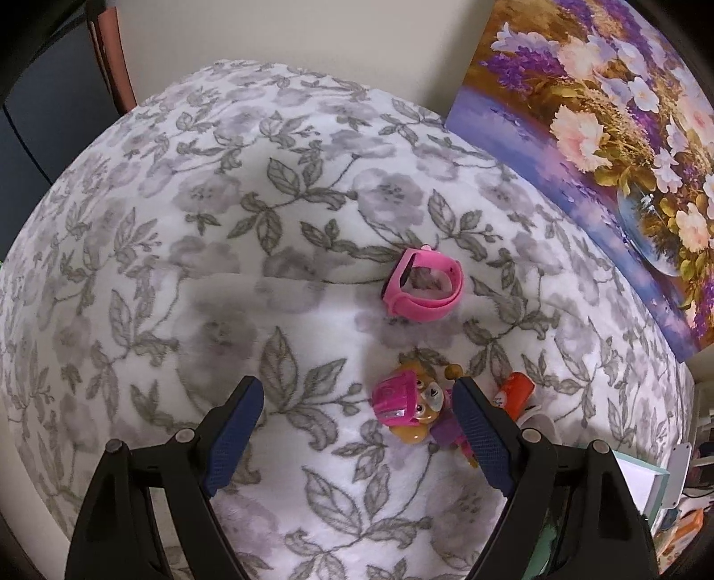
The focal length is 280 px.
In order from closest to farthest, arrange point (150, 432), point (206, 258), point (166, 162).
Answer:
point (150, 432) < point (206, 258) < point (166, 162)

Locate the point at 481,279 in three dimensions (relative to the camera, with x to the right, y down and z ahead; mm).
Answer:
(102, -23, 205)

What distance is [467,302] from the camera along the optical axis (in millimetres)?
187

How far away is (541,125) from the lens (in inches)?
8.00

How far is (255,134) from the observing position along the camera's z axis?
241 mm

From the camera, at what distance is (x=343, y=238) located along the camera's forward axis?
20.4 centimetres

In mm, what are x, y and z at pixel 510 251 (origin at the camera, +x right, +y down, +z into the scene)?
(141, -51, 219)

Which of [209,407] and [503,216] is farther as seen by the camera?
[503,216]

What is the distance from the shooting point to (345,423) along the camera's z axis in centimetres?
15.9

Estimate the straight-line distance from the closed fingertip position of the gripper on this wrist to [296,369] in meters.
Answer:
0.052

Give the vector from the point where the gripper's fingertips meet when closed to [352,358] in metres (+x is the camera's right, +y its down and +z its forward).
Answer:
(-0.002, -0.002, 0.043)

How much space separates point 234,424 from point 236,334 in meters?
0.097

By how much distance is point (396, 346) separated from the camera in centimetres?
18.0

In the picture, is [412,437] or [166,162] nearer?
[412,437]

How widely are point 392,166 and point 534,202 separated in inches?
6.74

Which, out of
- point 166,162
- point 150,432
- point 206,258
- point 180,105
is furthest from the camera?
point 180,105

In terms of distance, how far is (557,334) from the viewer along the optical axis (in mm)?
194

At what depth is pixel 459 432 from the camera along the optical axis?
5.31 inches

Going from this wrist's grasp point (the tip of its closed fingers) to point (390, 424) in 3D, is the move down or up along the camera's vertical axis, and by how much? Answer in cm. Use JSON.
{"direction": "down", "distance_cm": 3.0}

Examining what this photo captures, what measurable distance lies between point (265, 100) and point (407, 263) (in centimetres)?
30.1

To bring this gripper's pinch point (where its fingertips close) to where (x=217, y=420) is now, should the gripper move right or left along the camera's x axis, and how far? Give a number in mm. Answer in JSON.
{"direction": "left", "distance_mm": 46}

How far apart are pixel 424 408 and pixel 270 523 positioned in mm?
125

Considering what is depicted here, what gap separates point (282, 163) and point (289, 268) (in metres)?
0.116

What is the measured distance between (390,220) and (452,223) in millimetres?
57

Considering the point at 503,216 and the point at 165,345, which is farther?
the point at 503,216

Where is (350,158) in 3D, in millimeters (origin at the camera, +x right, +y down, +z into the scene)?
(-5, -143, 237)

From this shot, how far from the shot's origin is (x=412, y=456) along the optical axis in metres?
0.155
